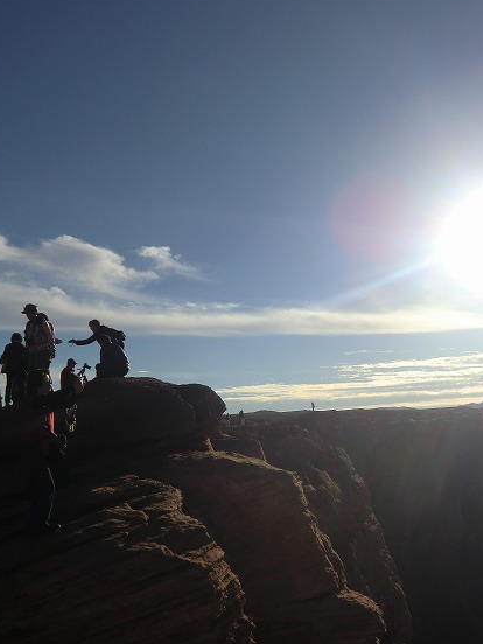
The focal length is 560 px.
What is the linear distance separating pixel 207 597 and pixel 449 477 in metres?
41.4

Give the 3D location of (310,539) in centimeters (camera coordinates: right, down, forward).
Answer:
(171, 538, 1399)

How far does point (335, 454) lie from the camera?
29.5 metres

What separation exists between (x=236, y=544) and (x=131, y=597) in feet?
13.4

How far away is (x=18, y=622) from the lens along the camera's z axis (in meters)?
8.50

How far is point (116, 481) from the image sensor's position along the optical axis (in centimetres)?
1185

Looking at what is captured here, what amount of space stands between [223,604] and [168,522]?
175 centimetres

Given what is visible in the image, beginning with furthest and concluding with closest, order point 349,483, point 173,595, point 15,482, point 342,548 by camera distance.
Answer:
point 349,483 > point 342,548 > point 15,482 > point 173,595

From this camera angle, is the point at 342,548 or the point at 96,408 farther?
the point at 342,548

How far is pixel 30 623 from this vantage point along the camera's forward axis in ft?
28.1

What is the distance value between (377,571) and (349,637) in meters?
10.5

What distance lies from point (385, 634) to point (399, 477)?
3263cm

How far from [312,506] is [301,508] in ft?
27.8

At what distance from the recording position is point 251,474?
13718mm

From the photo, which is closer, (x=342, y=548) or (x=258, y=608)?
(x=258, y=608)

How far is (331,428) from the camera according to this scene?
42.8m

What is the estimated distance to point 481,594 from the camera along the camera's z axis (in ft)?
119

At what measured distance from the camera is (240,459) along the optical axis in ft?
47.5

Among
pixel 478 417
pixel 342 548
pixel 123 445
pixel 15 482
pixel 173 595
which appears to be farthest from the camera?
pixel 478 417

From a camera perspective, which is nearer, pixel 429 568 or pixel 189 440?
pixel 189 440

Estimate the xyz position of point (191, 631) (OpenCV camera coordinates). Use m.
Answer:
(-0.84, 5.22, 9.48)

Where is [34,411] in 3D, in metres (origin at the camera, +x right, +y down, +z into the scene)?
(-3.65, 1.58, 9.84)

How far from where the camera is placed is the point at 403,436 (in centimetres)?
4863
